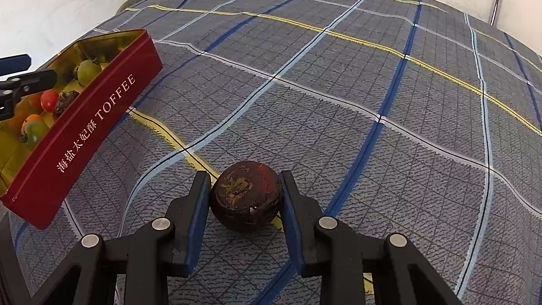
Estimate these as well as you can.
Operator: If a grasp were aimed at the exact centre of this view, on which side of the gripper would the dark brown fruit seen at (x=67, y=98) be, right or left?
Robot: Left.
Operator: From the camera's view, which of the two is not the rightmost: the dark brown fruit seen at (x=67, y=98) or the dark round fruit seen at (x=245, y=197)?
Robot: The dark brown fruit.
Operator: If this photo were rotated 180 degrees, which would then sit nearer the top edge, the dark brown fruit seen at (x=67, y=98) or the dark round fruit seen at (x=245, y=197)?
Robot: The dark round fruit.
